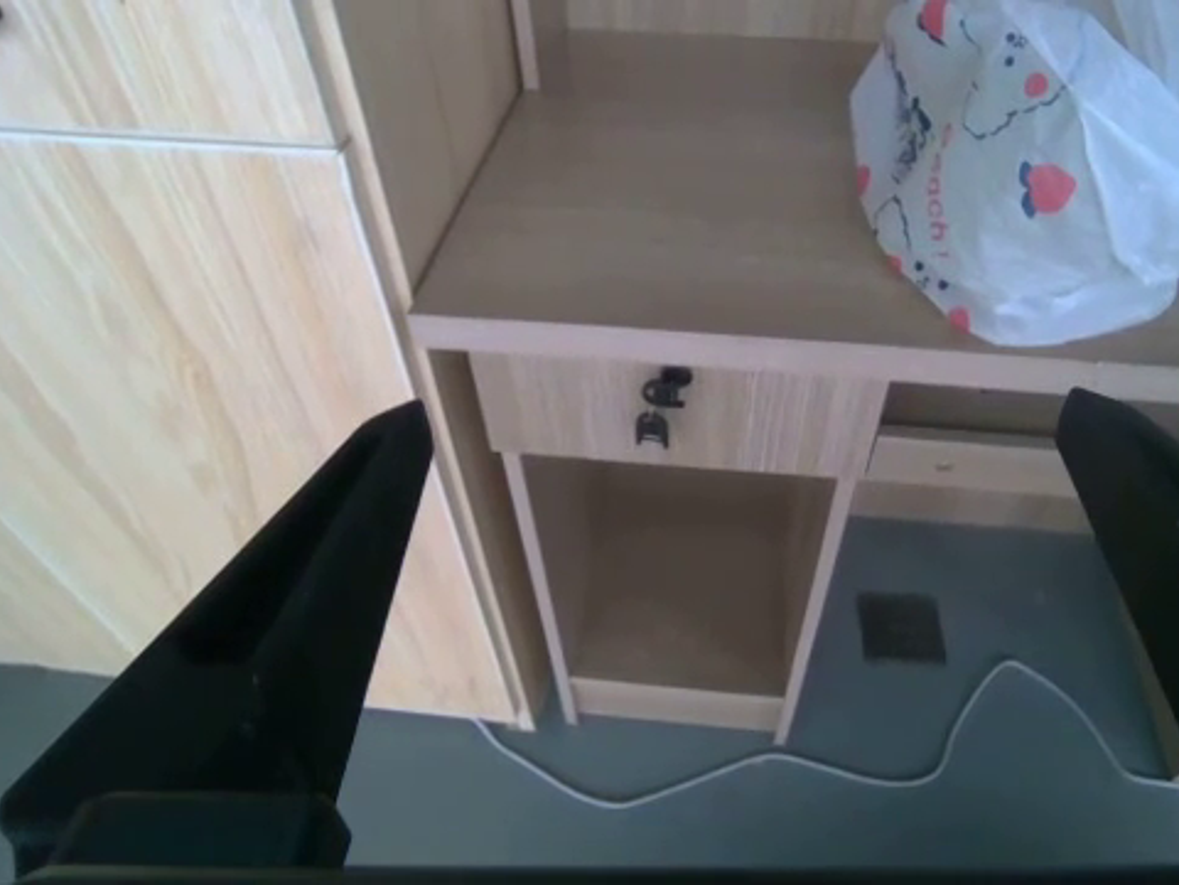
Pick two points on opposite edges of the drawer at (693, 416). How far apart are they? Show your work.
True size ~ 28.4 cm
Edges: (481, 401), (876, 430)
Size in the image = sqrt((876 - 481)**2 + (430 - 401)**2) = 396 px
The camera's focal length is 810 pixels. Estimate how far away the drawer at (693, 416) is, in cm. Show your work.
Depth = focal length * true size / size in the image = 810 * 28.4 / 396 = 58.1 cm
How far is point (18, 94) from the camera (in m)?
0.43
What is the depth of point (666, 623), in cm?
98.6
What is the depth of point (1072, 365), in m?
0.50
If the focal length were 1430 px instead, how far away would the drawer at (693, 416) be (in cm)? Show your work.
Depth = focal length * true size / size in the image = 1430 * 28.4 / 396 = 102.6 cm
